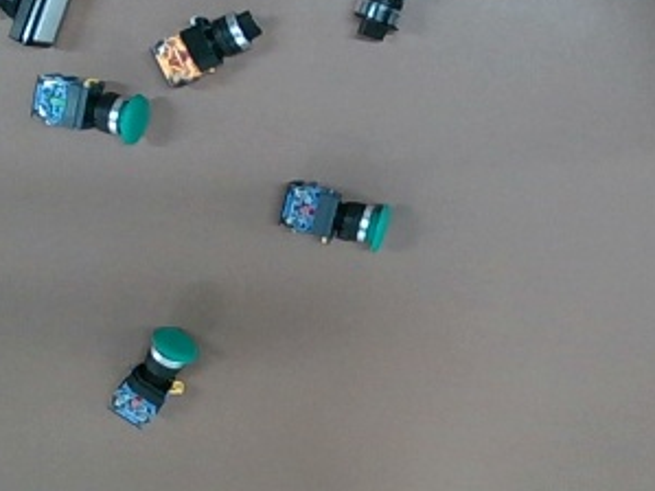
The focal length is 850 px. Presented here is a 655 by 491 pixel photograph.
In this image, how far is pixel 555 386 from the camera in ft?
2.213

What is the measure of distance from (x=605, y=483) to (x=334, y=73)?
0.398 m

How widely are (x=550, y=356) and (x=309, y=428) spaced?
0.204m

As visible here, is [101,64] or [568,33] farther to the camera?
[101,64]

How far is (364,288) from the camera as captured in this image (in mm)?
672

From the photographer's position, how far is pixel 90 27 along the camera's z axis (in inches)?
25.48

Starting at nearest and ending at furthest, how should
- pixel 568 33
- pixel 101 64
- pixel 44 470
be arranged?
pixel 568 33
pixel 101 64
pixel 44 470

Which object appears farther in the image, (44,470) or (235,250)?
(44,470)

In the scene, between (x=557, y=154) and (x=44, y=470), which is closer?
(x=557, y=154)

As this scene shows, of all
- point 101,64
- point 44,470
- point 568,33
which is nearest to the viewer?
point 568,33

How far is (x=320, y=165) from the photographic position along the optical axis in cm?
65.3

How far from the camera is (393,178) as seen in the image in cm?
65.0

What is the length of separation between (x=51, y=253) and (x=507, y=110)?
1.231 ft

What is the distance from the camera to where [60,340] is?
2.322 feet

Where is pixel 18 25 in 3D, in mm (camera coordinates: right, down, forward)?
(-222, -160, 622)

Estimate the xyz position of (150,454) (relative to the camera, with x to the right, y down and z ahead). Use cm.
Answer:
(-14.6, 17.4, 72.3)

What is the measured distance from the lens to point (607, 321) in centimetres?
65.8

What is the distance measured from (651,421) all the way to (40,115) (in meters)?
0.532

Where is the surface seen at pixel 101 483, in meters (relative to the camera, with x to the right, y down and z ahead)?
(-0.188, 0.199, 0.733)

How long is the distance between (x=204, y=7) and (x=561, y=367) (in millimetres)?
393

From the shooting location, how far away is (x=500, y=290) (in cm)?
66.1

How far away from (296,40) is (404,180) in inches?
5.24

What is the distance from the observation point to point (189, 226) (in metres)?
0.675
